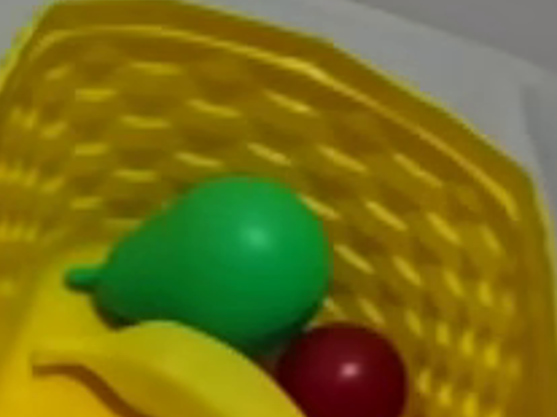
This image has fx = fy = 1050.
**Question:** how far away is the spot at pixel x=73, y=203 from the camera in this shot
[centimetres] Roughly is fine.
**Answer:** Approximately 37cm.

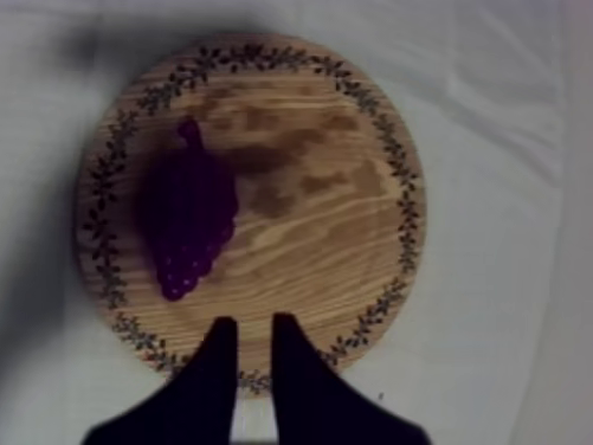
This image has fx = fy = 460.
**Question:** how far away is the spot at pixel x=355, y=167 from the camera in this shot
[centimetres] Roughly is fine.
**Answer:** Approximately 39cm.

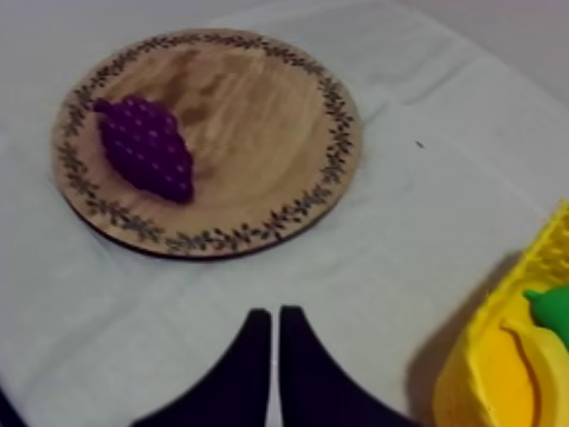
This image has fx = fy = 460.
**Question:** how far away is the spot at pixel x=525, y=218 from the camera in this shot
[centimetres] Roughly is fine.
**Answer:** Approximately 42cm.

